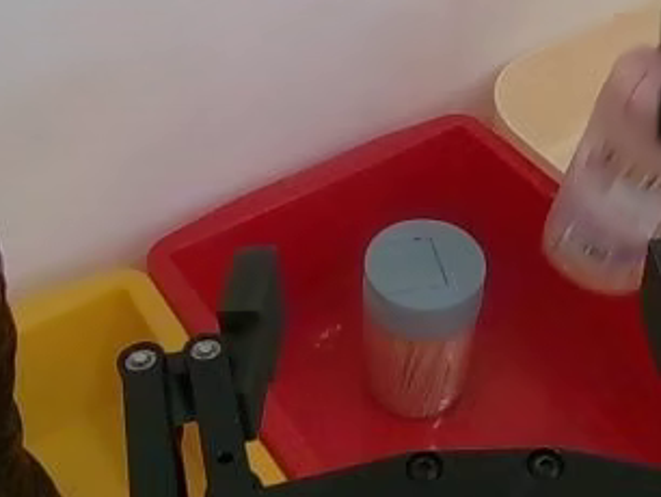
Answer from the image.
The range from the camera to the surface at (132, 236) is 385 mm.
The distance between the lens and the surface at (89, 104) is 333 mm.
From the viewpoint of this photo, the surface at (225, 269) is 390 mm away.
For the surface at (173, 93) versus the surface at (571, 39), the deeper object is the surface at (571, 39).
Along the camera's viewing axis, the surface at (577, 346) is 394 mm out.
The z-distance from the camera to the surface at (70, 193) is 355 mm.
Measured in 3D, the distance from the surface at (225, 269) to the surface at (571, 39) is 230 mm.
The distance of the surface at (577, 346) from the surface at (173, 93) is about 214 mm.
